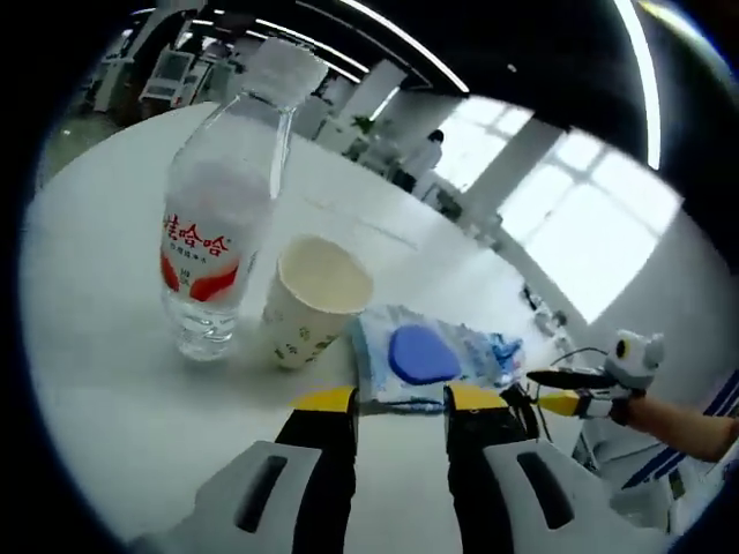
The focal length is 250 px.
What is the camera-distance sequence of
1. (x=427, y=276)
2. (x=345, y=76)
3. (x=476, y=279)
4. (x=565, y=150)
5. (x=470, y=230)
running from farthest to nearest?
(x=345, y=76) → (x=565, y=150) → (x=470, y=230) → (x=476, y=279) → (x=427, y=276)

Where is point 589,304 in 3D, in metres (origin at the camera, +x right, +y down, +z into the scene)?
(1.840, 0.183, 1.764)

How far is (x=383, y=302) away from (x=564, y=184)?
2.839m

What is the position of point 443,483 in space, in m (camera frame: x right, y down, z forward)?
(0.044, 0.175, 0.160)

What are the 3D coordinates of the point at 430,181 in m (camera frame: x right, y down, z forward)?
(0.500, -1.436, 3.180)

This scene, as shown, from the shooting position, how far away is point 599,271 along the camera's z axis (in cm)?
172.6

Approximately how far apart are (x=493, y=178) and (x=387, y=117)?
359.3 cm

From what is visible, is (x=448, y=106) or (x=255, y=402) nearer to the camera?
(x=255, y=402)

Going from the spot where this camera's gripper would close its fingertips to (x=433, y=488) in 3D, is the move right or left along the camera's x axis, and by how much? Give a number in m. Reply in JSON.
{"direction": "right", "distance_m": 0.036}

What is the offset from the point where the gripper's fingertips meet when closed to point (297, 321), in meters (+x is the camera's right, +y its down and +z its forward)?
(-0.052, -0.030, 0.004)

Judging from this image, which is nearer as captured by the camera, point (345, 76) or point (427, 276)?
point (427, 276)

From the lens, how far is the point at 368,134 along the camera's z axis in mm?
3115

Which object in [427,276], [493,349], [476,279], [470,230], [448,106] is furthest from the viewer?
[448,106]

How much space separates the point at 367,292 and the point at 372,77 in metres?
5.860

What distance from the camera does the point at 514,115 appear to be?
2629 millimetres

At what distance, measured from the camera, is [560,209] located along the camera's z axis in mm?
2109

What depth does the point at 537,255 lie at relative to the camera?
2254mm

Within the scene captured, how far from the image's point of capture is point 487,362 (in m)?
0.325

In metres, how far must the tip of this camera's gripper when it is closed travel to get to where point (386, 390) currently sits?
0.082

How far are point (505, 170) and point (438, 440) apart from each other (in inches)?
128.46

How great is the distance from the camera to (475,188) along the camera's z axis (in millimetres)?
2978

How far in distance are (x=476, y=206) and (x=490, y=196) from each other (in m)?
1.603

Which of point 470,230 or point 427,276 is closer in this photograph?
point 427,276

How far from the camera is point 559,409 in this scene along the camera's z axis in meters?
0.195

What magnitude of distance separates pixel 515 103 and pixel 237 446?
4.268m

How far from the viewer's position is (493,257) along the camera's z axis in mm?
1396

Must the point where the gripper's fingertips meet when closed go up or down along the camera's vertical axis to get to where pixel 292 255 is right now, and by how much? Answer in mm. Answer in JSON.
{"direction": "up", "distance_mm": 70}
